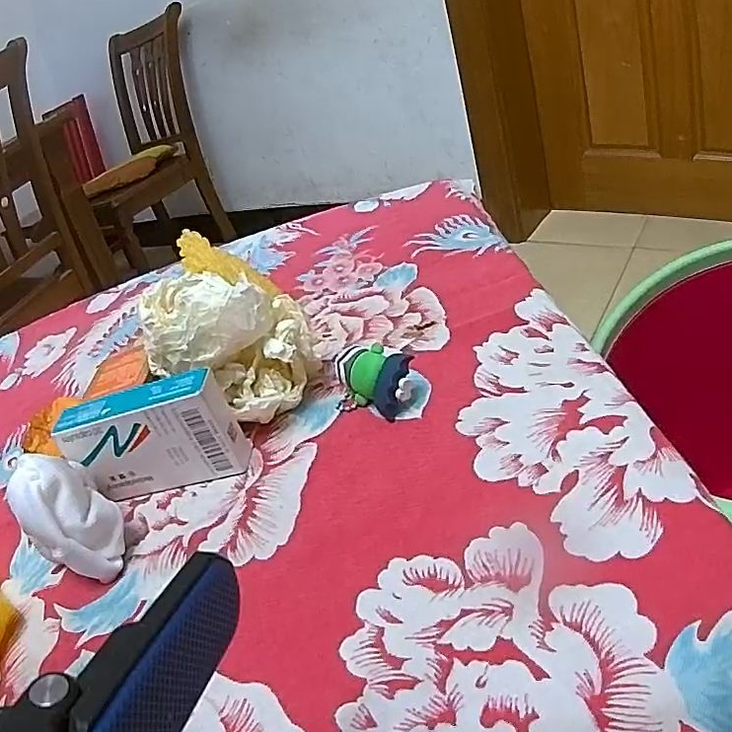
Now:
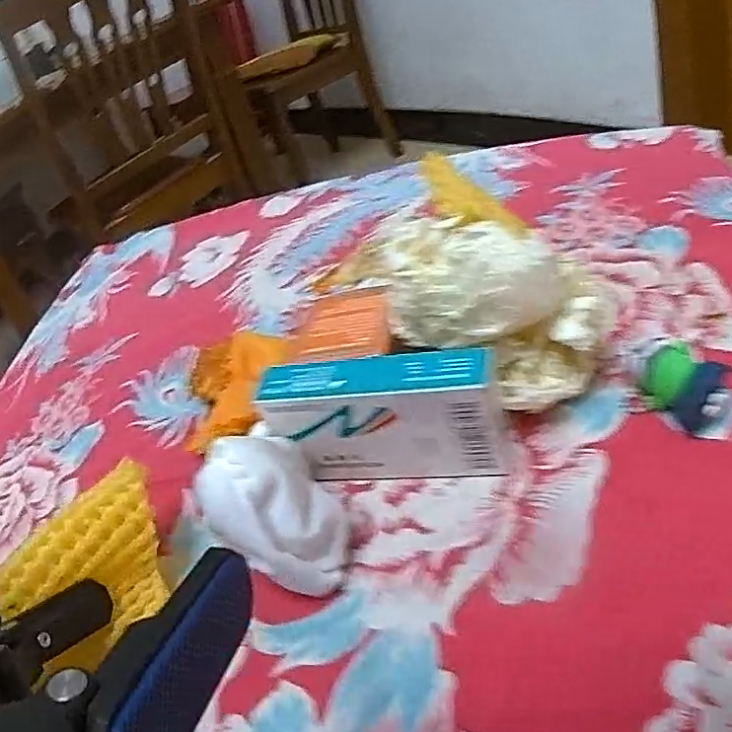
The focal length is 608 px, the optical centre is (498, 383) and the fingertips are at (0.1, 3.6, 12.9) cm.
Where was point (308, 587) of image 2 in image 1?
[94, 571]
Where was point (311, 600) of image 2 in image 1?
[100, 584]
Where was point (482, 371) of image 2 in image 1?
[202, 384]
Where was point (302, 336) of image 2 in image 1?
[90, 386]
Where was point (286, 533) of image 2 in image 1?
[69, 522]
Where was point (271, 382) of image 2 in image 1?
[65, 418]
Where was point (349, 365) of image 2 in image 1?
[115, 397]
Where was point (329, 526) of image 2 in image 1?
[107, 522]
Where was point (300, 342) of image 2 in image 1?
[88, 391]
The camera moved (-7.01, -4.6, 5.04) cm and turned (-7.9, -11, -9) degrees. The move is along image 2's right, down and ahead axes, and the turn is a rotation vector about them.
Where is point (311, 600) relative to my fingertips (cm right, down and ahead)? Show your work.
In image 1: (100, 584)
Lens distortion: too large to triangulate
Depth by eye ≈ 20.0 cm
Right of the camera ≈ -6.7 cm
Down from the camera ≈ 7.7 cm
Offset = (right, down, depth) − fingertips = (-6.7, 7.7, 20.0) − (0.1, 3.6, 12.9) = (-6.8, 4.1, 7.1) cm
Between the fingers? no
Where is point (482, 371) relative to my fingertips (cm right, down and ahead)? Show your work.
In image 1: (202, 384)
Lens distortion: too large to triangulate
Depth by eye ≈ 20.1 cm
Right of the camera = (x − centre x) × depth / focal length = (482 − 498) × 20.1 / 608 = -0.5 cm
Down from the camera = (y − centre y) × depth / focal length = (371 − 383) × 20.1 / 608 = -0.4 cm
Offset = (right, down, depth) − fingertips = (-0.5, -0.4, 20.1) − (0.1, 3.6, 12.9) = (-0.6, -4.0, 7.2) cm
Between the fingers? no
